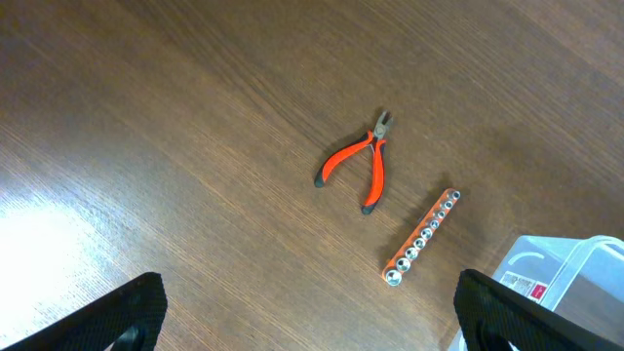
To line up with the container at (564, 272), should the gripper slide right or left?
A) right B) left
A) right
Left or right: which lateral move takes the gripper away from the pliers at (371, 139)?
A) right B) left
B) left
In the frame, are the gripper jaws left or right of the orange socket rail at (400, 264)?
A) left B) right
A) left
